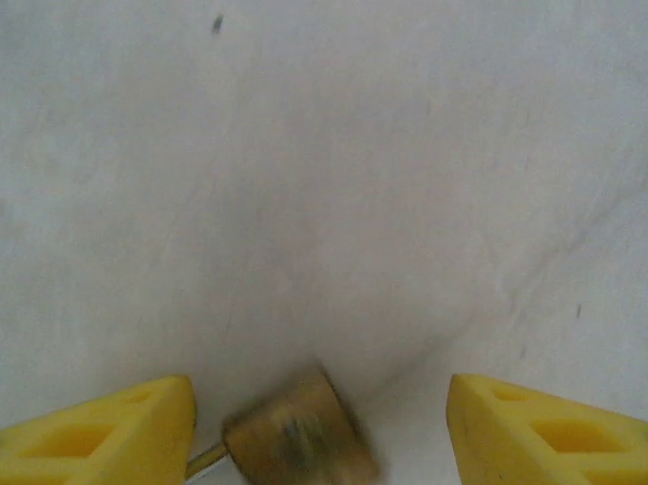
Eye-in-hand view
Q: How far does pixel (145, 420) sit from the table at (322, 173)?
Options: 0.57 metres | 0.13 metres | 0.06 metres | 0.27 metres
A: 0.06 metres
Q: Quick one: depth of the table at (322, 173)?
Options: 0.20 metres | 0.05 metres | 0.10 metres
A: 0.10 metres
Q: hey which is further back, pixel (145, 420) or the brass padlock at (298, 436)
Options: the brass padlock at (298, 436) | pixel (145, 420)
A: the brass padlock at (298, 436)
